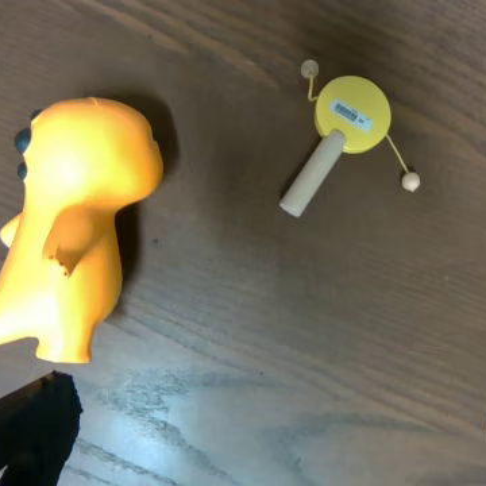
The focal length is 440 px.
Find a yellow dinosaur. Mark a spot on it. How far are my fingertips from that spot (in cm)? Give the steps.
Where the fingertips would meet: pixel (275, 398), depth: about 9.5 cm
Yellow dinosaur: pixel (91, 168), depth: about 21.6 cm
Forward = object depth - fingertip depth = 21.6 - 9.5 = 12.1 cm
Right of the fingertips: about -9.2 cm
Down from the fingertips: about -7.1 cm
Distance = sqrt(forward^2 + right^2 + down^2) = sqrt(12.1^2 + (-9.2)^2 + (-7.1)^2) = 16.8 cm
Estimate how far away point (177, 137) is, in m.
0.279
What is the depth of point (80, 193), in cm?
21.6
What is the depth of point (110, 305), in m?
0.234
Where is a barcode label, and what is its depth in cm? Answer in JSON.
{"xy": [339, 107], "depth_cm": 28.0}
